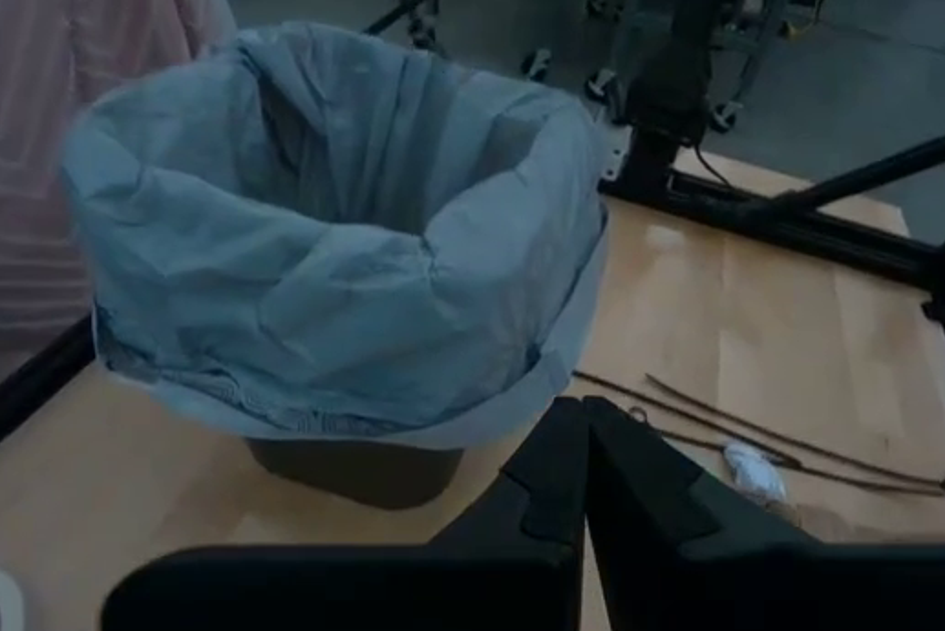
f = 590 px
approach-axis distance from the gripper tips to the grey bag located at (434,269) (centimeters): 10
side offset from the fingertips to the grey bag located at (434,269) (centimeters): left 4
